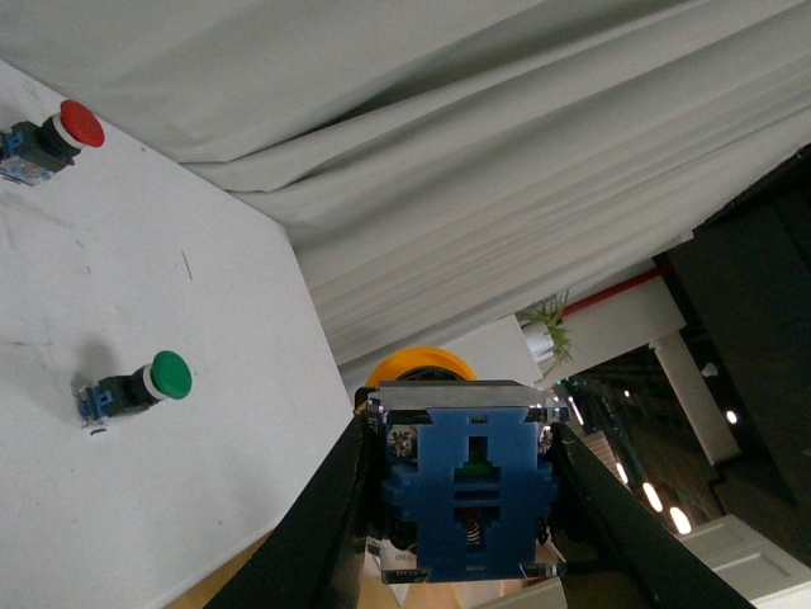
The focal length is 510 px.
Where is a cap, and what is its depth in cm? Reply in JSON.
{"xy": [170, 373], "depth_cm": 36.9}
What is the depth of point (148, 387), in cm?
36.0
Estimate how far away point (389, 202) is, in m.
0.970
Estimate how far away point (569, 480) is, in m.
0.079
